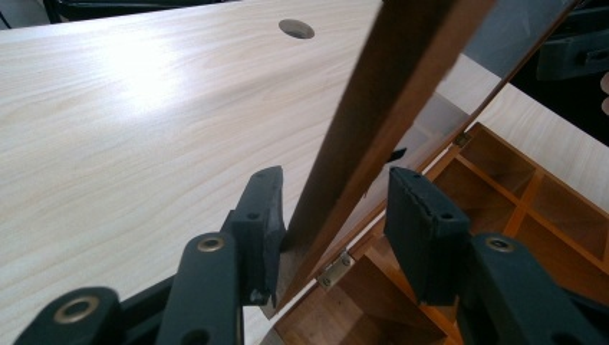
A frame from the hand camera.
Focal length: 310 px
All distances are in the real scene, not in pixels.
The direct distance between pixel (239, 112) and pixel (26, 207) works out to 16.7 centimeters.
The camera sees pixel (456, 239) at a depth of 7.2 centimeters.
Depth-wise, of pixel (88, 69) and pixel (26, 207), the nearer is pixel (26, 207).
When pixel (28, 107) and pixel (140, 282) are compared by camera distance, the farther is pixel (28, 107).
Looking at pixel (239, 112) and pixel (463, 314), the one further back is pixel (239, 112).
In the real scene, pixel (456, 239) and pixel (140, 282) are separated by 17.6 centimeters, point to point.
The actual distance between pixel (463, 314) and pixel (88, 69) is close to 32.8 centimeters.
